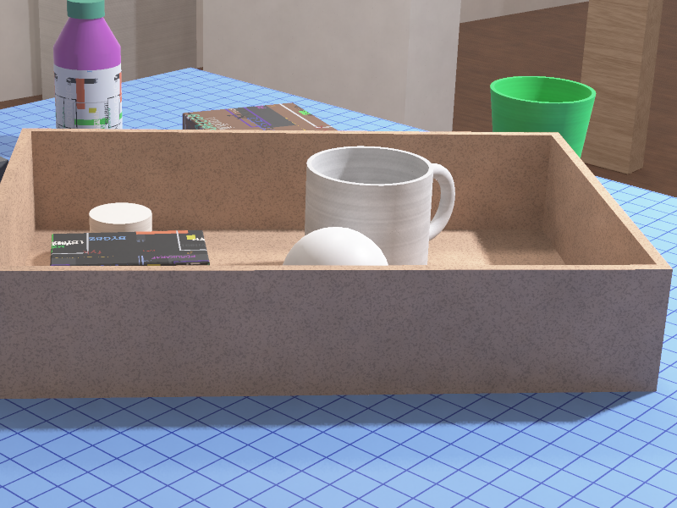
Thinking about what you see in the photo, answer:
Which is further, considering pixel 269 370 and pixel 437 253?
pixel 437 253

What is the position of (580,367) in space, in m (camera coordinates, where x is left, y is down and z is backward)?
(-0.136, 0.064, -0.782)

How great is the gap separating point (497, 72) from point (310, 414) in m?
3.758

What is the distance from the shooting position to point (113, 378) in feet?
2.484

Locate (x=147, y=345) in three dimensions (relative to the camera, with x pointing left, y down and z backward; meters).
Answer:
(0.103, 0.049, -0.752)

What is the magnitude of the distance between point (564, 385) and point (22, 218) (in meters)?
0.370

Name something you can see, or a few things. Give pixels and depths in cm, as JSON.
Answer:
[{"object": "mug", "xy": [379, 204], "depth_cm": 86.1}]

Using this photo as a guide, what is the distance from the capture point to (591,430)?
747 mm

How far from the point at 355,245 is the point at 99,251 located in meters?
0.147

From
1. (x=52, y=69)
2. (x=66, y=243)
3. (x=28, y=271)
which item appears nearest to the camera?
(x=28, y=271)

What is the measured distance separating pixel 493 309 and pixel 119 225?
0.276 m

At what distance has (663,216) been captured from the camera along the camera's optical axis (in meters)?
1.070

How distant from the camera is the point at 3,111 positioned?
1.270 m

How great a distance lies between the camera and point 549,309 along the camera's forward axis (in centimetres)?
76.7

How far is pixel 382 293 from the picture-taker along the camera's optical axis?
75.4 cm

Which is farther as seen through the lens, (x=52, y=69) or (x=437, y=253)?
(x=52, y=69)

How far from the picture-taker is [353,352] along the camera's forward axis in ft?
2.511

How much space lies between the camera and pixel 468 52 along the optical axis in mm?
4650
